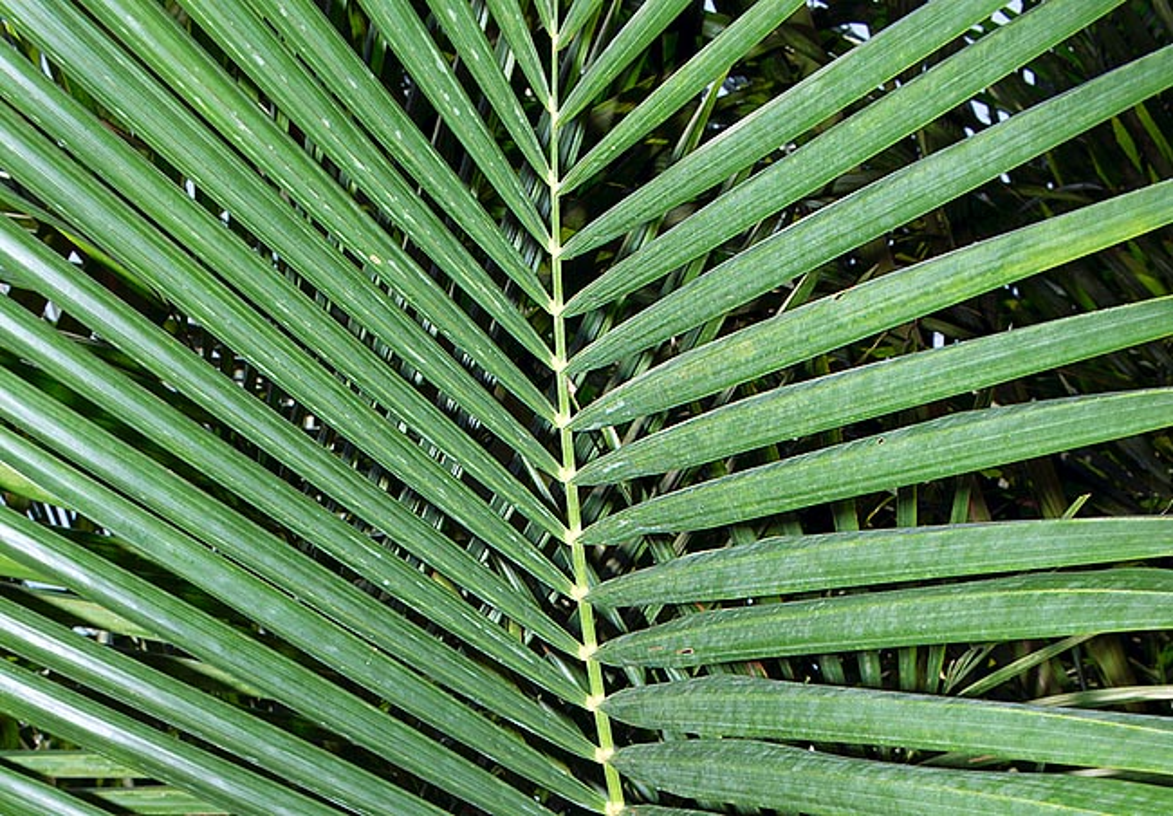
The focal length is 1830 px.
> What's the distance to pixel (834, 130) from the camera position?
roughly 108.8cm
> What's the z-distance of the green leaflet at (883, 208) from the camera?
roughly 106.7cm
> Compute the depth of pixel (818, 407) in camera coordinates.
roughly 110.0cm
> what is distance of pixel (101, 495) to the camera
roughly 108.5cm
